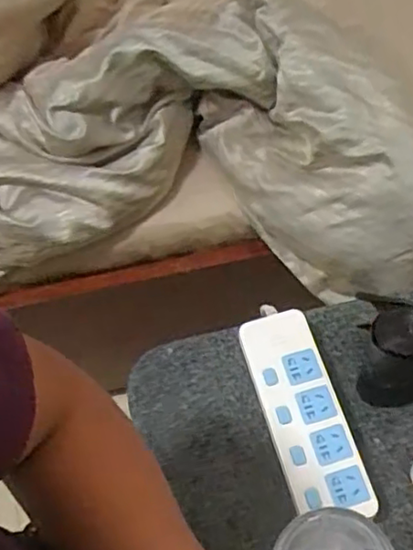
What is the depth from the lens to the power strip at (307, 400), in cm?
60.3
